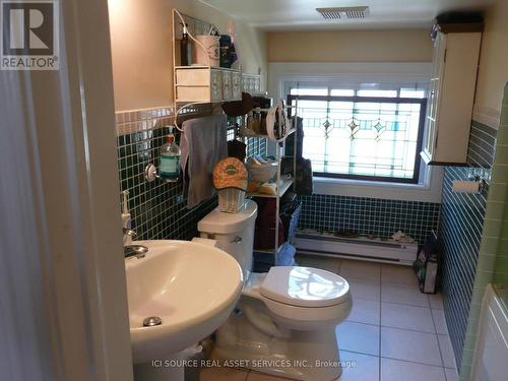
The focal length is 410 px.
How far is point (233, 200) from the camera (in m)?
2.180
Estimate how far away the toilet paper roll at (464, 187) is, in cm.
205.7
